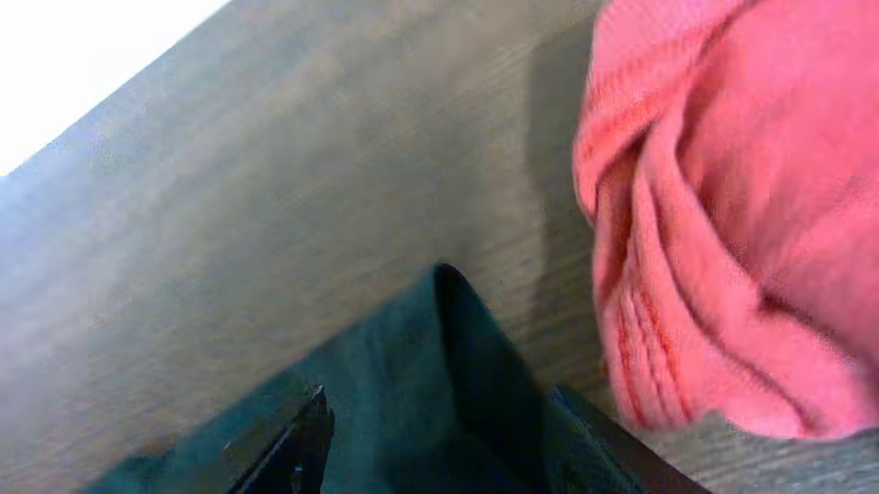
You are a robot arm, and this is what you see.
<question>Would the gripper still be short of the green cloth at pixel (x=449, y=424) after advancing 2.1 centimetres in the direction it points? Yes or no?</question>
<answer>No.</answer>
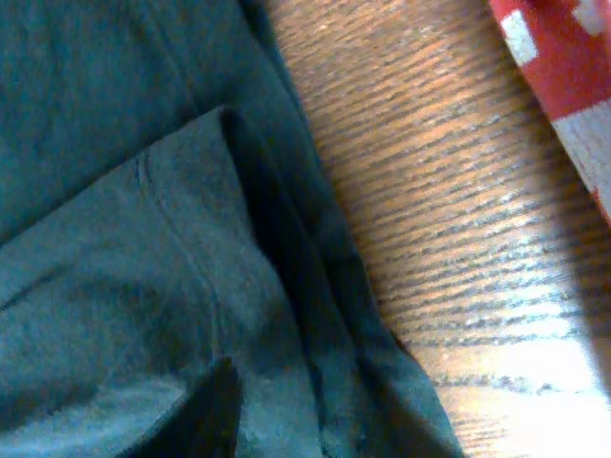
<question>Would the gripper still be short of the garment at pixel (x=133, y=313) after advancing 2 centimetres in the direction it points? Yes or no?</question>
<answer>Yes.</answer>
